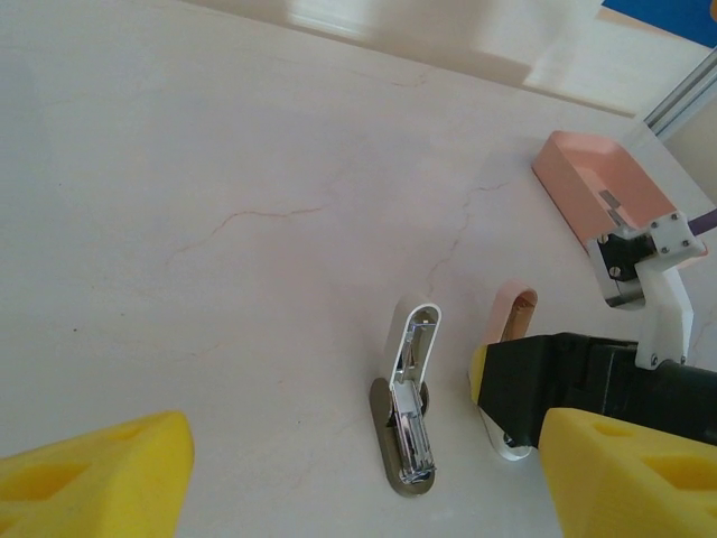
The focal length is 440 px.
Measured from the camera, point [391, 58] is 55.8 cm away.
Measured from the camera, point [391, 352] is 25.2 cm away.
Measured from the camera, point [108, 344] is 23.6 cm away.
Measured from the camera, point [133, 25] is 41.0 cm away.
